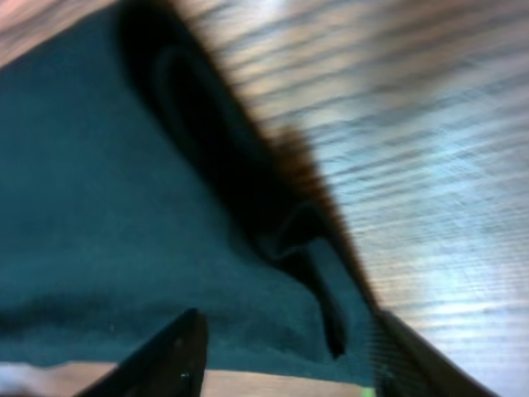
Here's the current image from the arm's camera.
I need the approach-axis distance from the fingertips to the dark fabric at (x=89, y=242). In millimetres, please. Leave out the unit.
64
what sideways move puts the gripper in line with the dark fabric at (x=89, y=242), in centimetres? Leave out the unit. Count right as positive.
-8.8
